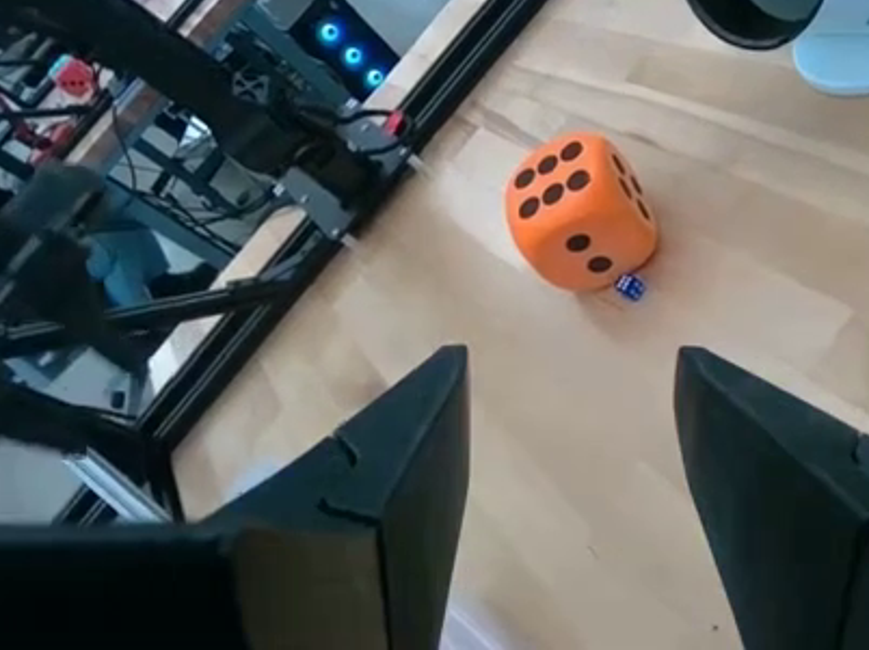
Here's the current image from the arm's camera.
**Relative to my gripper, is the tiny blue die at x=632, y=288 on the left or the right?**
Right

